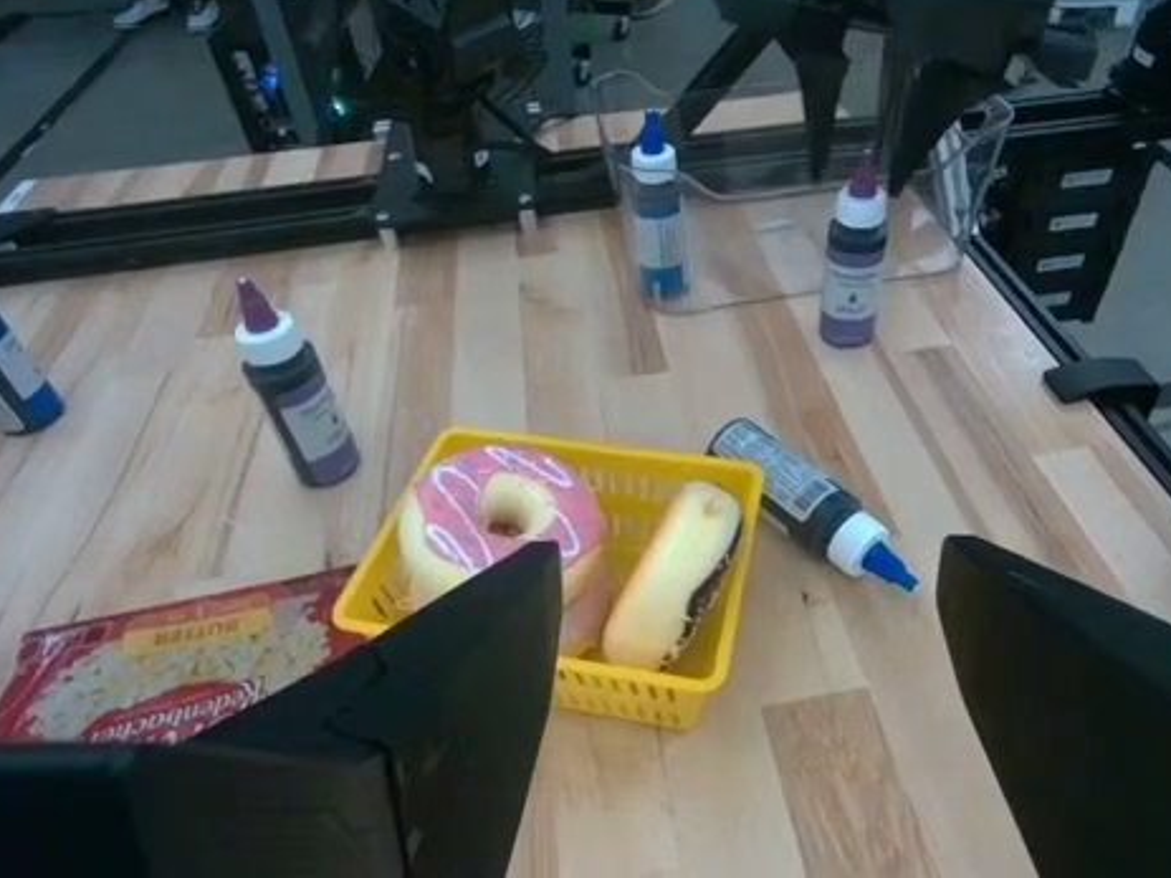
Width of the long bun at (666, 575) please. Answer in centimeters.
3.3
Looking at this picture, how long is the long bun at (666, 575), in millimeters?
75
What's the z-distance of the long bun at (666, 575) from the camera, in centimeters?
29.9
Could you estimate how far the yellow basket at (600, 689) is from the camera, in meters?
0.308
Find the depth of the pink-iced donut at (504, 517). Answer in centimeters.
34.5
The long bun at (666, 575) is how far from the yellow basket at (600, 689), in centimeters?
5.2
